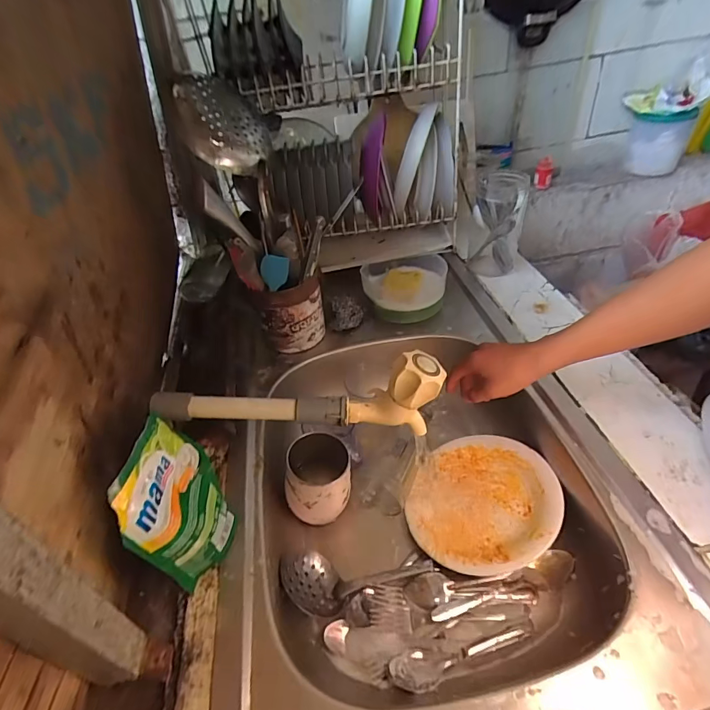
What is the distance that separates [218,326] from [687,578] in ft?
2.229

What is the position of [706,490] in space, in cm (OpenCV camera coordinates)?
(38.5, 14.8, 44.5)

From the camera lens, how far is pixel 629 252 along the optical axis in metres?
1.046

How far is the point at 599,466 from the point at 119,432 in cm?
53.8

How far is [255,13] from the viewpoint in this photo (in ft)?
2.068

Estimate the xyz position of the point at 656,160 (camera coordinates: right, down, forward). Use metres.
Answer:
(0.828, -0.534, 1.116)

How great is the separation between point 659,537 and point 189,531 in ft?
1.513

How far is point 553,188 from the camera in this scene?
112.5 centimetres

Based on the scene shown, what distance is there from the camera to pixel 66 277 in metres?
0.361

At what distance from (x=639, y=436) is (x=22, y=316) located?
63.5 cm

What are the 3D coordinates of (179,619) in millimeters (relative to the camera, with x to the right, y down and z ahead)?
(-171, 257, 395)

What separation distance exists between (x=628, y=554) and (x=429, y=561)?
21.5cm

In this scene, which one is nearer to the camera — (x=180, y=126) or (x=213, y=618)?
(x=213, y=618)

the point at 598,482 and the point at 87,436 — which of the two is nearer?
the point at 87,436

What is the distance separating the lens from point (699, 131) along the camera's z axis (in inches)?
44.29

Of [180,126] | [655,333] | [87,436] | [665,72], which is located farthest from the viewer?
[665,72]

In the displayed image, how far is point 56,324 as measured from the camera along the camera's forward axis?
13.10 inches

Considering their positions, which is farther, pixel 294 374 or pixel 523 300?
pixel 523 300

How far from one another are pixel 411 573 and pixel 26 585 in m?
0.399

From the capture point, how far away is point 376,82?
0.716 meters

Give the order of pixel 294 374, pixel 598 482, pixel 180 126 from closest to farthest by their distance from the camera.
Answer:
pixel 598 482, pixel 180 126, pixel 294 374

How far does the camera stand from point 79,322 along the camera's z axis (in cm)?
37.3

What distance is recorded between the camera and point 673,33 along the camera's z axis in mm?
1030
